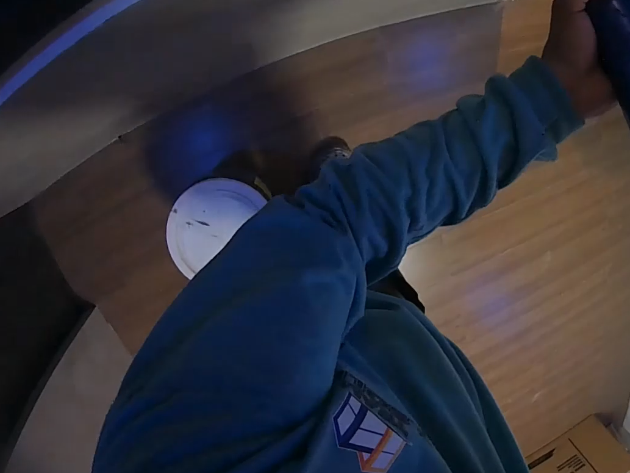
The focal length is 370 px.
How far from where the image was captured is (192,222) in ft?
3.178

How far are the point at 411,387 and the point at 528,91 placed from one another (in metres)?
0.261

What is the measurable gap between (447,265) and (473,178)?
1319mm

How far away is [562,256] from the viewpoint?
5.007 ft

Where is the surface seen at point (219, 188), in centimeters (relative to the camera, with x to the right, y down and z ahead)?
(-26.0, -12.6, 98.1)

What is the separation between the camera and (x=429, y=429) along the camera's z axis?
25.7 cm

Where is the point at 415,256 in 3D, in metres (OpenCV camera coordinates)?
(0.401, 0.080, 1.451)

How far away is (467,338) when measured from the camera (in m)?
1.722

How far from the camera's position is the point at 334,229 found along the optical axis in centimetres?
26.2

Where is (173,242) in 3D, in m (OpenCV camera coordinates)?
(-0.387, 0.016, 0.969)

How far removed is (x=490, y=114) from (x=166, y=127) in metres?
1.250

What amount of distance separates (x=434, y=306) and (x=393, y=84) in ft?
3.166

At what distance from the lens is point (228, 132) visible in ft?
4.221

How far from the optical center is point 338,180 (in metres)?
0.276

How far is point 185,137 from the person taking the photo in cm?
127.8

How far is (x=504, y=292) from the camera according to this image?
158.5cm
